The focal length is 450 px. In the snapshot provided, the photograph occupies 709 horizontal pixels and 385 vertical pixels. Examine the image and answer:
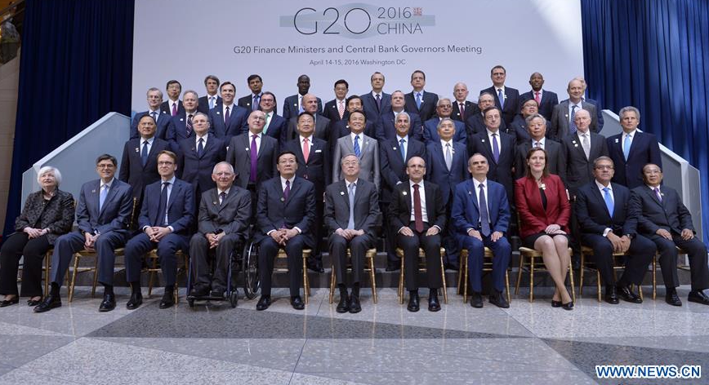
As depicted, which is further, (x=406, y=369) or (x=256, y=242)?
(x=256, y=242)

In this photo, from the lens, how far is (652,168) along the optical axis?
157 inches

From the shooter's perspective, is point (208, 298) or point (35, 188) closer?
point (208, 298)

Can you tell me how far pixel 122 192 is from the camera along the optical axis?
3894 mm

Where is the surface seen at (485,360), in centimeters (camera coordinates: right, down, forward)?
(66, 85, 225)

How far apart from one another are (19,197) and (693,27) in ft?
37.0

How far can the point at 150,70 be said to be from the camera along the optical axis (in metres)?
6.93

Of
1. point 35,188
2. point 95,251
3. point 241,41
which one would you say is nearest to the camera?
point 95,251

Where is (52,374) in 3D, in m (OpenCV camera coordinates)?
(-1.40, 0.85, 2.07)

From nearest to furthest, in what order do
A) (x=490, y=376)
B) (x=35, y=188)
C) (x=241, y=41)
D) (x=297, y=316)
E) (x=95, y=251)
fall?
1. (x=490, y=376)
2. (x=297, y=316)
3. (x=95, y=251)
4. (x=35, y=188)
5. (x=241, y=41)

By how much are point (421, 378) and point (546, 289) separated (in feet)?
8.33

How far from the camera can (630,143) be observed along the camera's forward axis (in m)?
4.46

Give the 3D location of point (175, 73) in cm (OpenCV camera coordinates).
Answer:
(-276, -184, 690)

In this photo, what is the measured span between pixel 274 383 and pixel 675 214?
3797 millimetres

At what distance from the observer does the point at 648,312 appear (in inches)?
128

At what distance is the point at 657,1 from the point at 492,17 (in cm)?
292

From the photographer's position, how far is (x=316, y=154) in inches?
175

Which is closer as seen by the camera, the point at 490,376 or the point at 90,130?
the point at 490,376

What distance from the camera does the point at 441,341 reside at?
257cm

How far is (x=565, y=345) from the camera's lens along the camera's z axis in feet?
8.07

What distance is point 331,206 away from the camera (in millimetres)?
3849

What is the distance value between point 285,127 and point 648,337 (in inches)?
152

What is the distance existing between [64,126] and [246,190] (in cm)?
547
